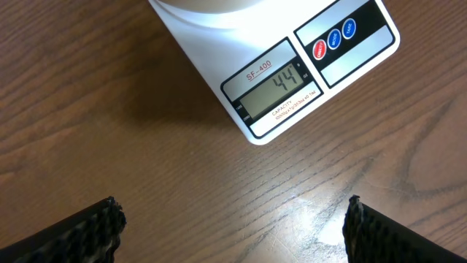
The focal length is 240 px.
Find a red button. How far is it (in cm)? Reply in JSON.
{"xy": [319, 47], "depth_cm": 19.1}
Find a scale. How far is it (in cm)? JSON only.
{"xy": [279, 52], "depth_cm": 19.0}
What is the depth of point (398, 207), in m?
0.214
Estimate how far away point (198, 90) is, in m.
0.214
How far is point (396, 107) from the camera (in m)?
0.211
